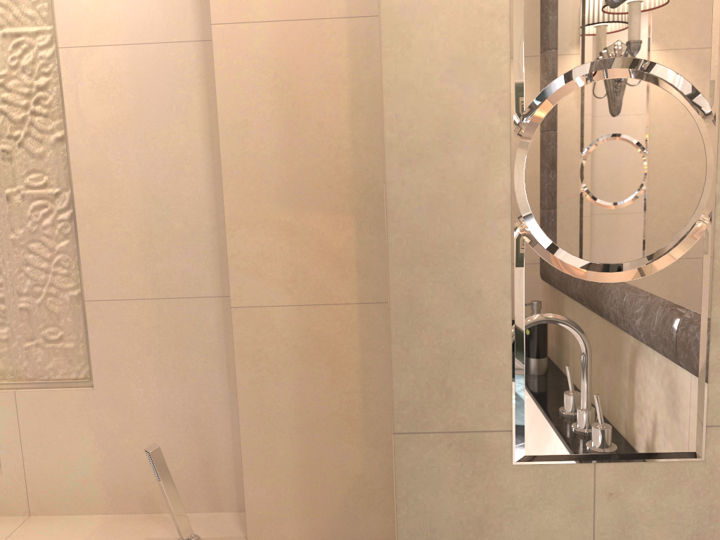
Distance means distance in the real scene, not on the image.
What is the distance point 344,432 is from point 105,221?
81cm

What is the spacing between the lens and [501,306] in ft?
2.23

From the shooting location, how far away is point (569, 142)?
646 millimetres

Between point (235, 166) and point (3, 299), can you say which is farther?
point (3, 299)

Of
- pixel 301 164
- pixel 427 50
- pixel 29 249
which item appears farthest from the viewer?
pixel 29 249

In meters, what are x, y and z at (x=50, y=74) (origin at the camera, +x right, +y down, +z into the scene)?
(-0.79, -0.50, 1.58)

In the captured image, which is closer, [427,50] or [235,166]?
[427,50]

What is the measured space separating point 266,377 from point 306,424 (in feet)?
0.49

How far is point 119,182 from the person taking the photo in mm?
1589

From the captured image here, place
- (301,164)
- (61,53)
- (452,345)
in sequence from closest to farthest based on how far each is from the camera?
1. (452,345)
2. (301,164)
3. (61,53)

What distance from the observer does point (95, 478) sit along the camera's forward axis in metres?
1.71

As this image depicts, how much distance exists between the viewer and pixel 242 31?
1380mm

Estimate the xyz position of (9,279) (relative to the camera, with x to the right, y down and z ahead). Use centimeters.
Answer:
(-94, 3, 166)

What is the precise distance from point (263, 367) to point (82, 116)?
78cm

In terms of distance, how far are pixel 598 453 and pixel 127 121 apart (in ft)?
4.42

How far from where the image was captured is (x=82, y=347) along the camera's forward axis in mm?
1682

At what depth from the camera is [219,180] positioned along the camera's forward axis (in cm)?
158

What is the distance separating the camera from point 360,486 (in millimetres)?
1523

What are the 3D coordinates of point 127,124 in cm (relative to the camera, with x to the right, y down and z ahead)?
(-58, -37, 157)

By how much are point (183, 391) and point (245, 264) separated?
0.45 metres

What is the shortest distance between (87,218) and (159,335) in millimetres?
352

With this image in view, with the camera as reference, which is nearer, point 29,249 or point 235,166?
point 235,166

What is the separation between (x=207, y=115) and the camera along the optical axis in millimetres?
1557
